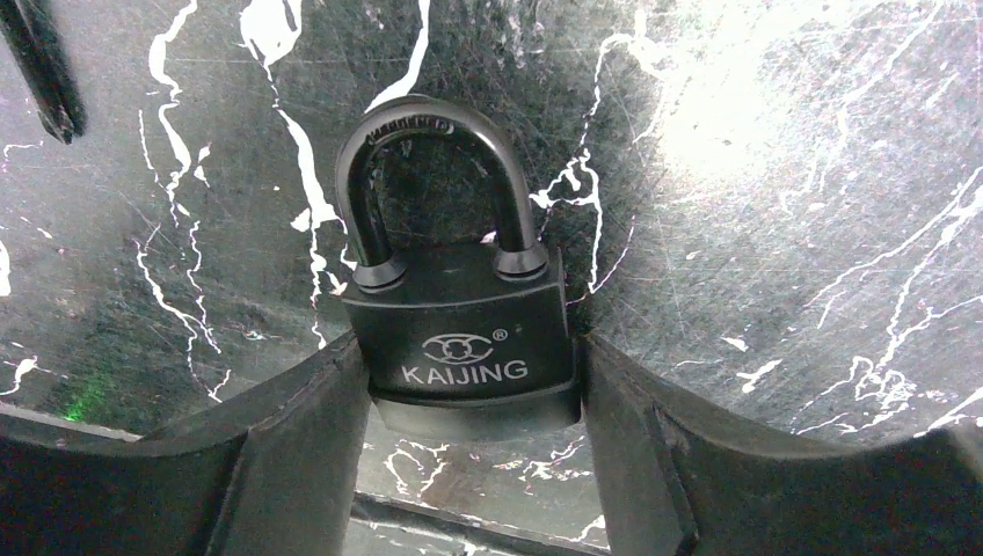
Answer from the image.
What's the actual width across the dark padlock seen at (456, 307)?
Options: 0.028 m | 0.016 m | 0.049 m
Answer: 0.049 m
